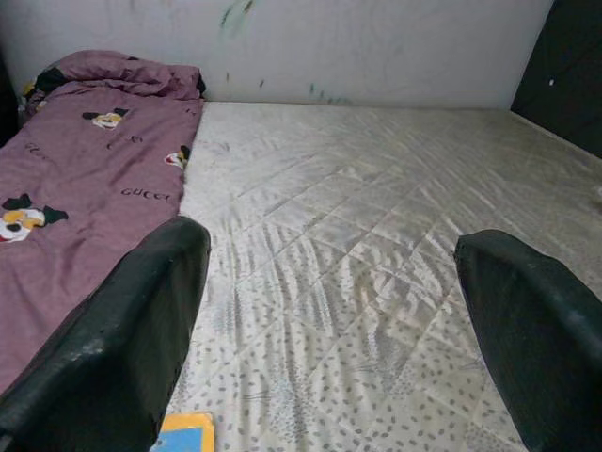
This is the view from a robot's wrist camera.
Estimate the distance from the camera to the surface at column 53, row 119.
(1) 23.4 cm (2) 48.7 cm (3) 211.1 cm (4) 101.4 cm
(4)
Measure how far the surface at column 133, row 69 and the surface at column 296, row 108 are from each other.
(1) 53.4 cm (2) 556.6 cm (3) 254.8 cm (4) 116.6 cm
(1)
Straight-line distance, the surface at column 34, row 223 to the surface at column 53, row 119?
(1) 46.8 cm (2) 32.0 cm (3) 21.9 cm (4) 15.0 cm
(1)
